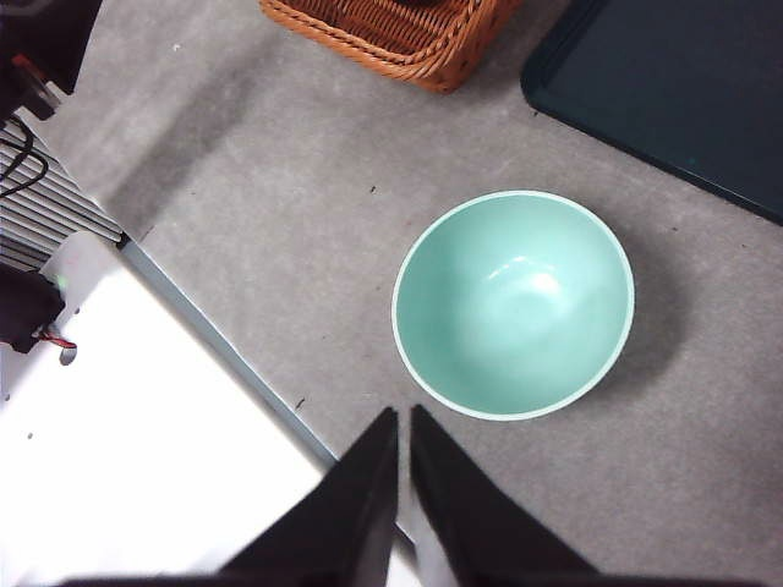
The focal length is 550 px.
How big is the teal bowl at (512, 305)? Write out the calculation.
Actual span ≈ 12.2 cm
Edge pixels: (393, 305), (633, 305)
Apparent span = 633 - 393 = 240 px
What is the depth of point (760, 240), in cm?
29.0
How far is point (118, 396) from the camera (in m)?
0.427
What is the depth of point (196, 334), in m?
0.419
